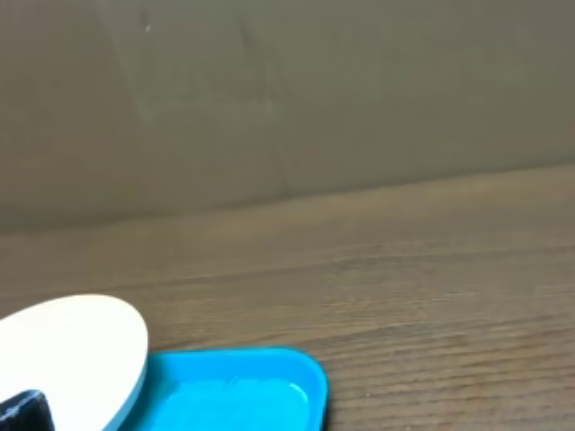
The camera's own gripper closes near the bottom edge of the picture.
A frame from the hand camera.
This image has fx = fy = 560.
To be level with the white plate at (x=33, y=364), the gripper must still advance 10.6in.
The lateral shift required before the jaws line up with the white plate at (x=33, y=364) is 8.7in to the left.
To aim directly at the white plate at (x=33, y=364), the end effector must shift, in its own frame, down.
